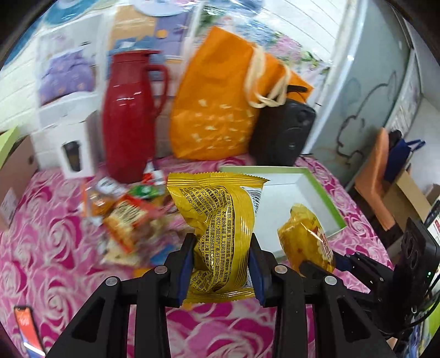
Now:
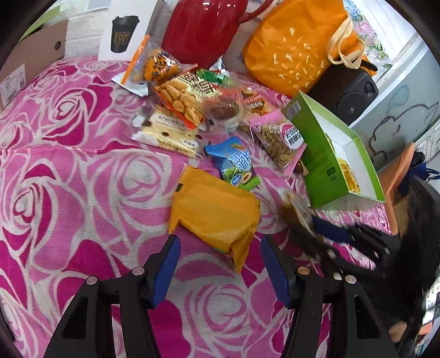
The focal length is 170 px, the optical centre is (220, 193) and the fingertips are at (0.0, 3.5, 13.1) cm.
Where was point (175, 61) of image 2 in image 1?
[110, 191]
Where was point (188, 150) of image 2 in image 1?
[133, 265]
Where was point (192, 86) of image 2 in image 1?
[123, 217]
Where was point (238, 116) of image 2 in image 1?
[156, 233]
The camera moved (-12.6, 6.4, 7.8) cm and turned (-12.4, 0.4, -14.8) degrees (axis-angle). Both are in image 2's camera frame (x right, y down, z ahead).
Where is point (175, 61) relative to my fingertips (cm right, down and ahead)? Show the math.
Match in image 1: (110, 191)
Lens distortion: too large to triangulate
Estimated depth ≈ 14.7 cm
Right of the camera ≈ -5.2 cm
Down from the camera ≈ -15.2 cm
From the fingertips = (right, down, depth) − fingertips = (-5.2, -15.2, 14.7) − (0.0, 3.5, 13.1) = (-5.2, -18.7, 1.6) cm
If I closed now, would that point be between the fingertips? no
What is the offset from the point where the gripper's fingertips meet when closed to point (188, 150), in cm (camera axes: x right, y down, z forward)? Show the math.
Match in image 1: (133, 265)
Lens distortion: too large to triangulate
Estimated depth ≈ 16.0 cm
Right of the camera ≈ -3.1 cm
Down from the camera ≈ -4.2 cm
From the fingertips = (right, down, depth) − fingertips = (-3.1, -4.2, 16.0) − (0.0, 3.5, 13.1) = (-3.1, -7.7, 2.9) cm
If I closed now, would that point be between the fingertips? no
